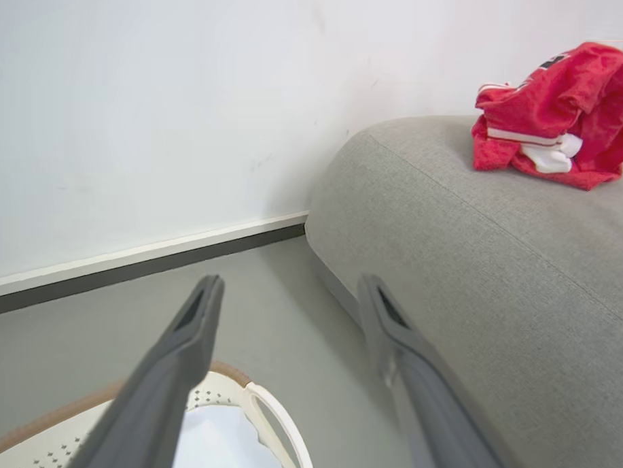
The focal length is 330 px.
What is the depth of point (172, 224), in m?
0.583
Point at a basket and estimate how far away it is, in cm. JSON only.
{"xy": [23, 462], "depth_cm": 28.6}
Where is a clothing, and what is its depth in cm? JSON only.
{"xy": [575, 98], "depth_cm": 33.5}
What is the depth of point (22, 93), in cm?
35.1
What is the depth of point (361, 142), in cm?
49.9
